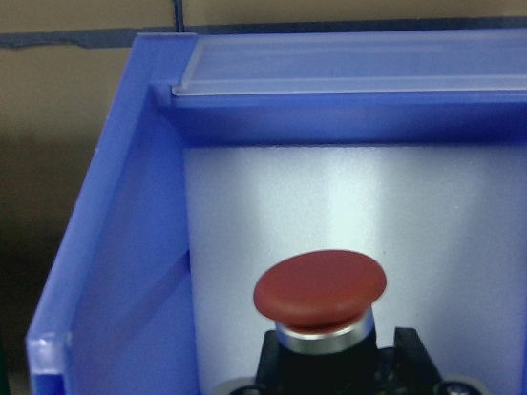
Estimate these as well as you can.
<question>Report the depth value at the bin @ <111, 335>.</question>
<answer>14.5 cm</answer>
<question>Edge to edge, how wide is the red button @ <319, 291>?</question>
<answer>3.9 cm</answer>
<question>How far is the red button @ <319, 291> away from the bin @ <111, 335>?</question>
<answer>7.2 cm</answer>
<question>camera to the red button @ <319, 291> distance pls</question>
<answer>12.9 cm</answer>
